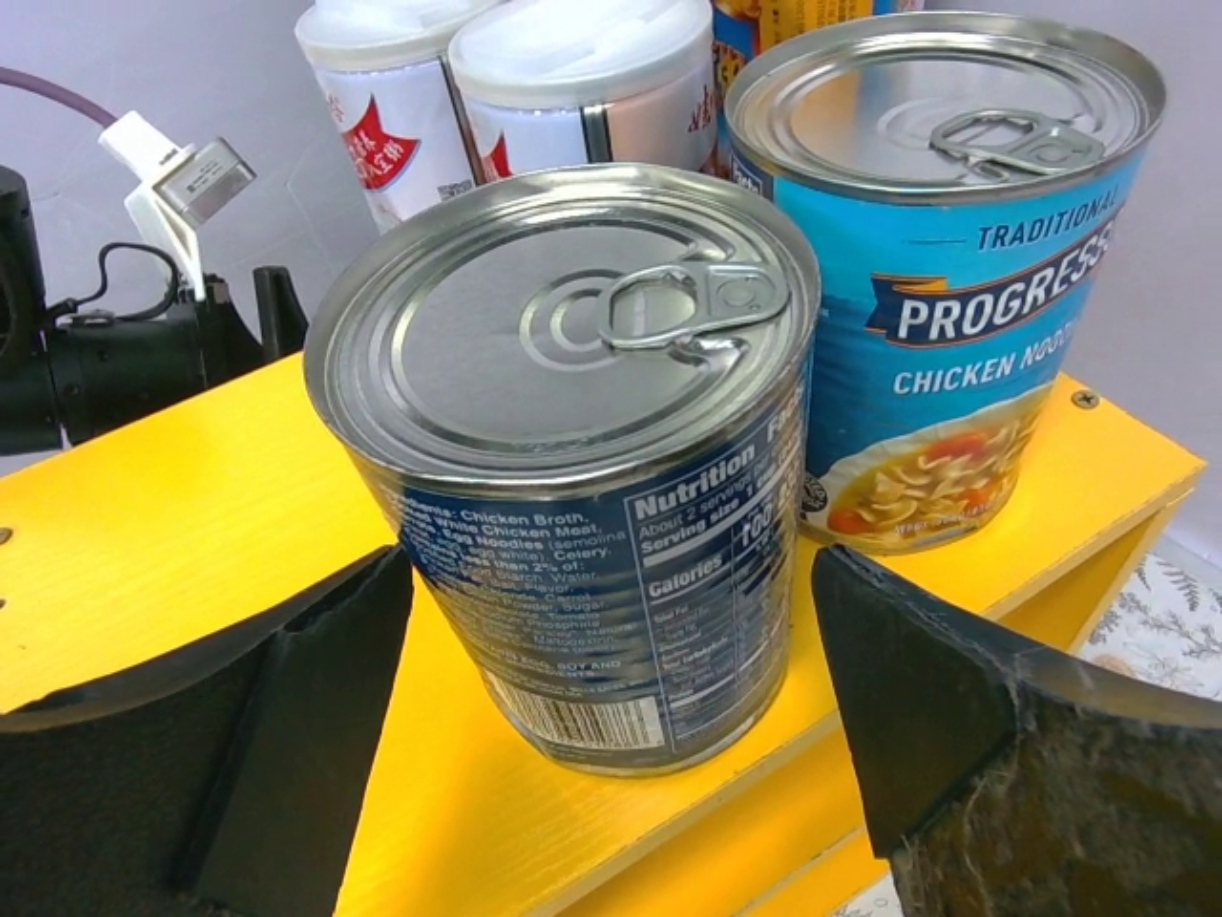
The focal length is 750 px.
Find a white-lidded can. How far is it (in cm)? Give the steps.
Location: (592, 81)
Edge pixels: (462, 92), (712, 81)
Apparent span = sqrt((712 - 462)^2 + (92 - 81)^2) = 250 px
True span ≈ 6.1 cm
Depth = focal length * true span / apparent span = 750 * 6.1 / 250 = 18.3 cm
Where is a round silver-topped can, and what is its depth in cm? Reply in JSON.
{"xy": [558, 371], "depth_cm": 11.3}
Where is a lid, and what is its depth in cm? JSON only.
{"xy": [913, 104], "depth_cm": 15.8}
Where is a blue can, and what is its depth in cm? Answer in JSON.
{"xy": [951, 153], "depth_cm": 14.4}
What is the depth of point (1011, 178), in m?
0.135
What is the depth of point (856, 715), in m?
0.125
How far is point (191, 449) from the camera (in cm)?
27.6
